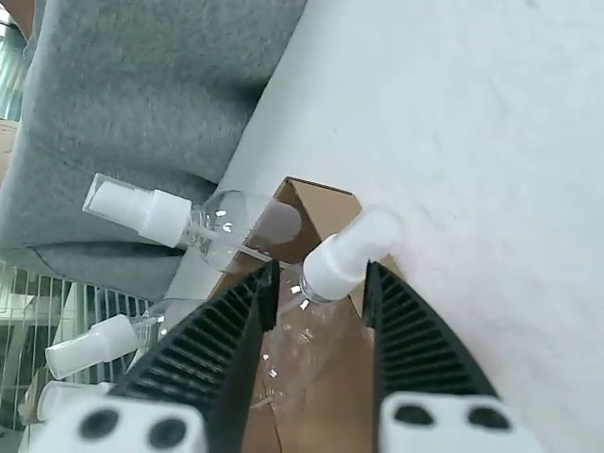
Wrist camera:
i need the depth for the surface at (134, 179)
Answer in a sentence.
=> In this image, the depth of the surface at (134, 179) is roughly 0.438 meters.
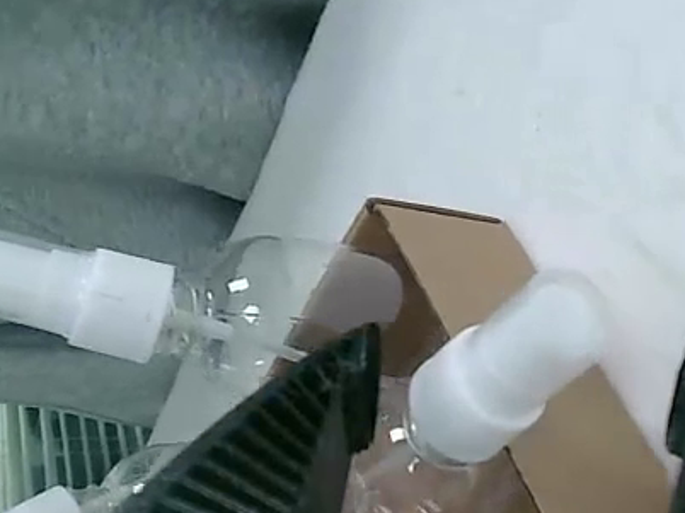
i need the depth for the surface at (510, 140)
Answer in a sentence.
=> In this image, the depth of the surface at (510, 140) is roughly 0.247 meters.
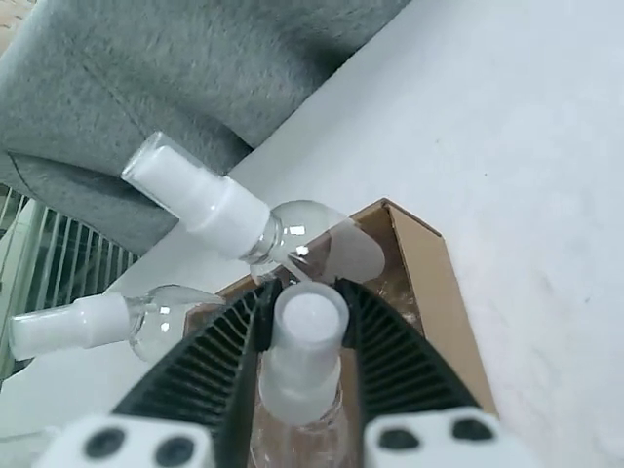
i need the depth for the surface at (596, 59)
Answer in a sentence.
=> In this image, the depth of the surface at (596, 59) is roughly 0.206 meters.
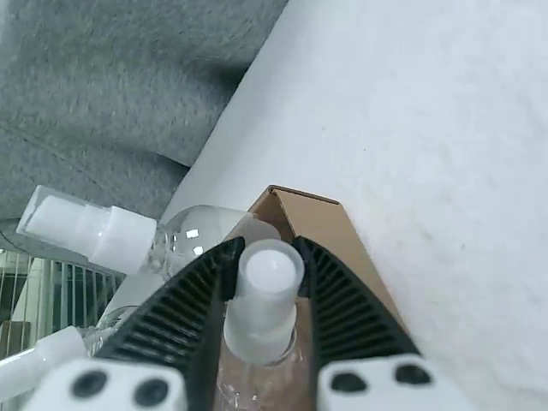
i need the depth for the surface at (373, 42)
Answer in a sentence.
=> In this image, the depth of the surface at (373, 42) is roughly 0.234 meters.
